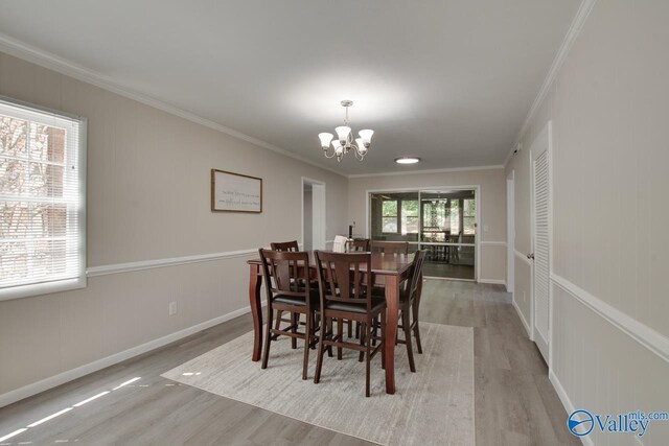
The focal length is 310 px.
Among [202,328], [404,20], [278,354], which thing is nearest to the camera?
[404,20]

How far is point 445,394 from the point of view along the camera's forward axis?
2.23 metres

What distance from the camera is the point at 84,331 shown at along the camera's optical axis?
2.49 meters

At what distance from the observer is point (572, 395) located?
1.93 meters

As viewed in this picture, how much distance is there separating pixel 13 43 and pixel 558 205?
12.4ft

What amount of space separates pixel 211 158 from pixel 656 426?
392 cm

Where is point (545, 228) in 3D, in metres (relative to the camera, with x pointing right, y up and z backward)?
(1.77, -0.04, -2.63)

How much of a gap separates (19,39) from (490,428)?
3.79 meters

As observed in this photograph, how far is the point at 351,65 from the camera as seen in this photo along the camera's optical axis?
227cm

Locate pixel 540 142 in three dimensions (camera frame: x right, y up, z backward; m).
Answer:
(1.78, 0.69, -2.71)

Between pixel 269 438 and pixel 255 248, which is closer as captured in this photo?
pixel 269 438

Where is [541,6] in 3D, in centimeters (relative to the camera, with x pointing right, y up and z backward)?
(109, 114, -165)

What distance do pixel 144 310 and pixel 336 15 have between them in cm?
294

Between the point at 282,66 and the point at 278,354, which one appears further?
the point at 278,354

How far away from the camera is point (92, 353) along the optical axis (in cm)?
254

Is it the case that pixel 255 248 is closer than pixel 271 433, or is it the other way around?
pixel 271 433

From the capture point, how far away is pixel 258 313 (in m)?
2.78

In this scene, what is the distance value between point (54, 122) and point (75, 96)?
278 millimetres

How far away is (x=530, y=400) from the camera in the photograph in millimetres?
2150

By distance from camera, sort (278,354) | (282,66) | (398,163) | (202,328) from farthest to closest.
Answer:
1. (398,163)
2. (202,328)
3. (278,354)
4. (282,66)

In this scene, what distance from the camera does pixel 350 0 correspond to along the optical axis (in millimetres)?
1613

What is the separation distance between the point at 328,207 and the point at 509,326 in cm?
389

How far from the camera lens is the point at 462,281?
6.46 m
